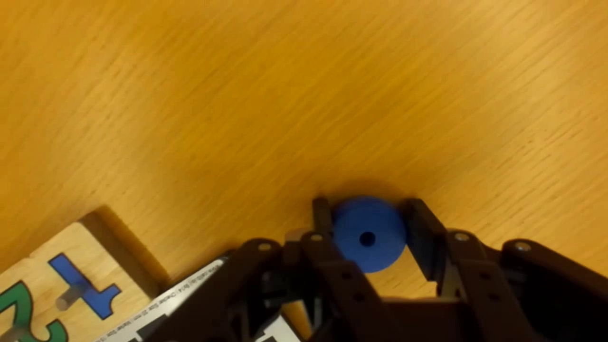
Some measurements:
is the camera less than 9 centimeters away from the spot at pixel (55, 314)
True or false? false
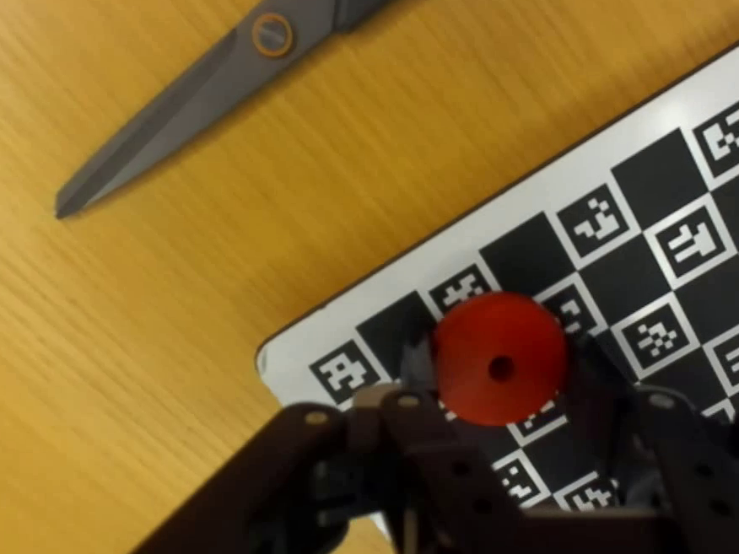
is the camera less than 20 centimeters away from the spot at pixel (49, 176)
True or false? true
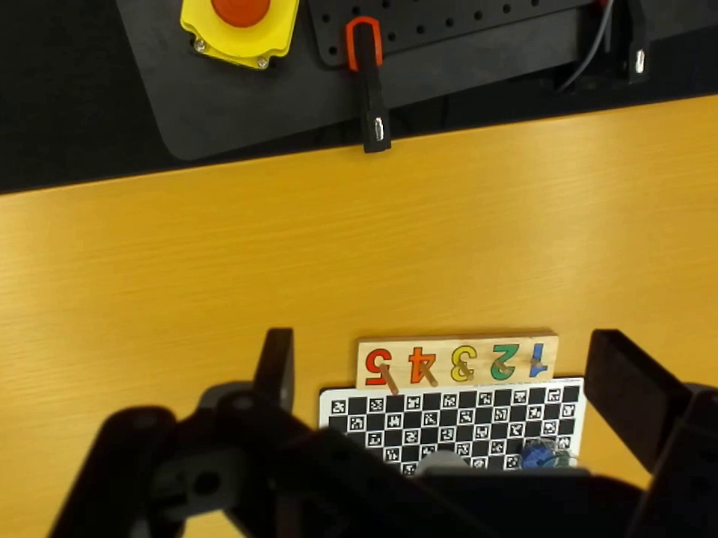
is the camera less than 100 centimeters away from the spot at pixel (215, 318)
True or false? true
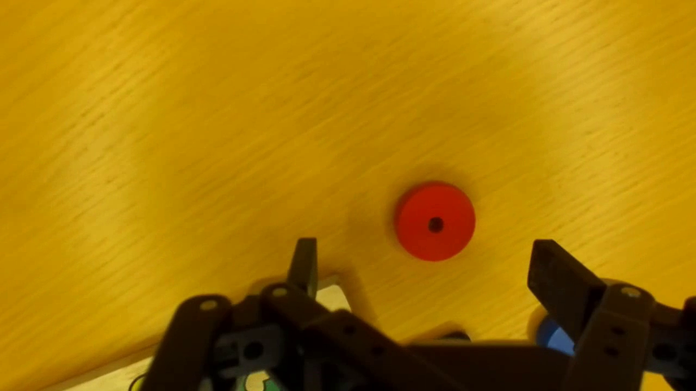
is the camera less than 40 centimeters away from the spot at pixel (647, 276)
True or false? true
